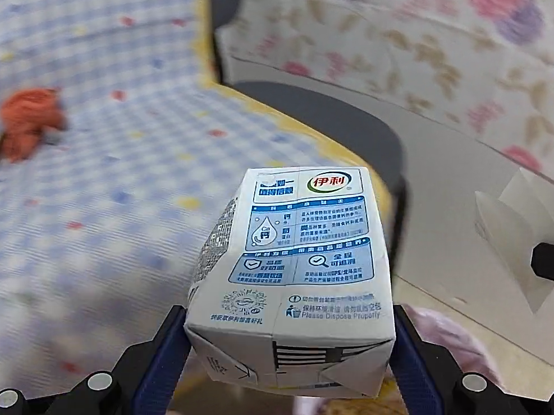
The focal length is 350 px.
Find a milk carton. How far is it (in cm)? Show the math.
Pixel: (297, 261)
Edge pixels: (191, 282), (390, 282)
Apparent span = 390 - 191 = 199 px
True span ≈ 7.0 cm
Distance from the camera = focal length * true span / apparent span = 350 * 7.0 / 199 = 12.3 cm
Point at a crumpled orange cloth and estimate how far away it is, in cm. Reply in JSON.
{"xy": [27, 116], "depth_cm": 31.0}
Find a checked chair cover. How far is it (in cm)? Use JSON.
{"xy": [58, 79], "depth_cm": 37.7}
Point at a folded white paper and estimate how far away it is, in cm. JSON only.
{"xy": [527, 230], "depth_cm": 15.3}
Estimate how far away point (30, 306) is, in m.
0.177
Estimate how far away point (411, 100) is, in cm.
59.1
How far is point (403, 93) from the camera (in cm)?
59.7
